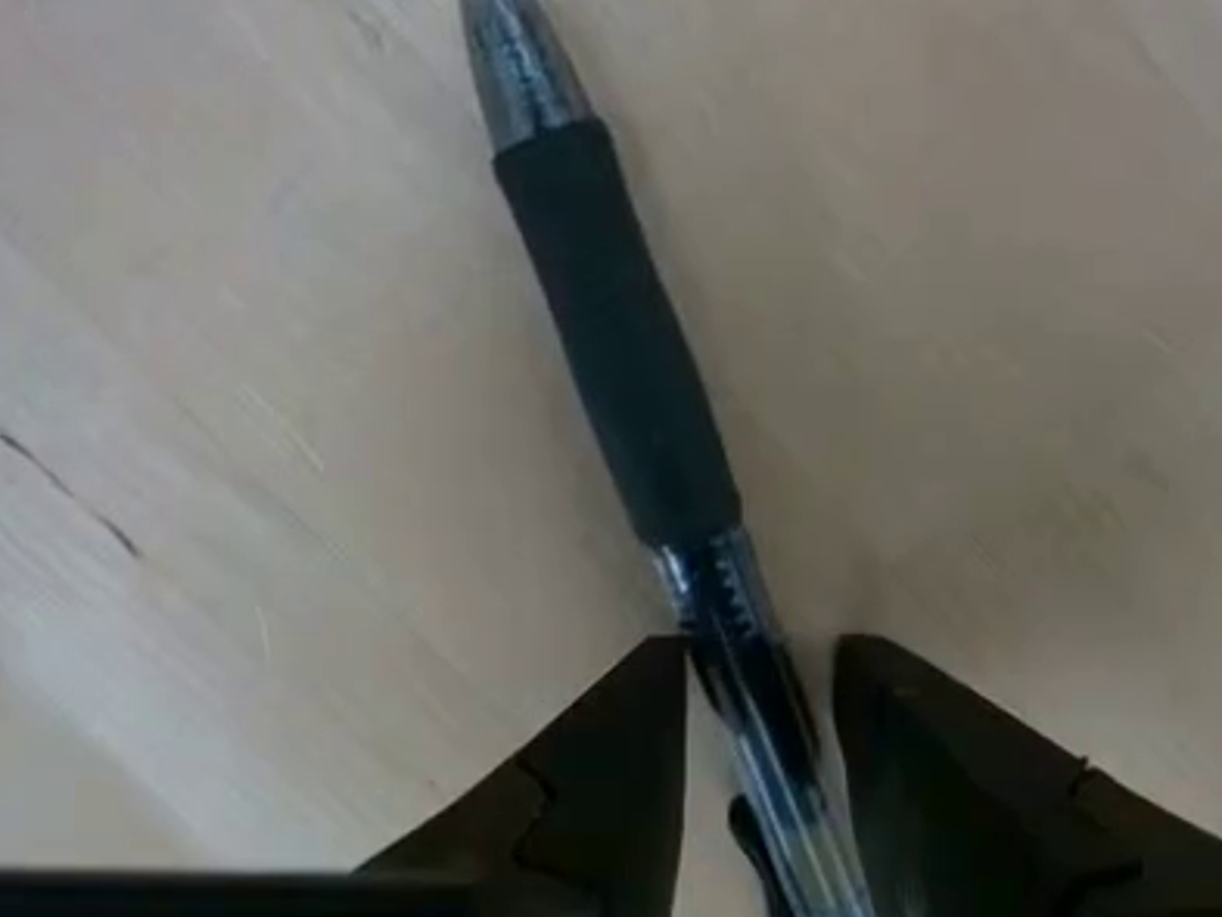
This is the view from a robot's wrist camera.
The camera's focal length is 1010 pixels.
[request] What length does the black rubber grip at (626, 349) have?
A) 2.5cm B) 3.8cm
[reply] B)
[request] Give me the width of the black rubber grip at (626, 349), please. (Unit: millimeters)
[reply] 10mm
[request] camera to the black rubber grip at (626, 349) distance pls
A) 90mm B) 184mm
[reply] A)
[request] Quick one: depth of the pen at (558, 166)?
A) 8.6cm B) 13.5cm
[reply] A)
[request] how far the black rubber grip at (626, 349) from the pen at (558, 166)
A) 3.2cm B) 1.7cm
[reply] B)
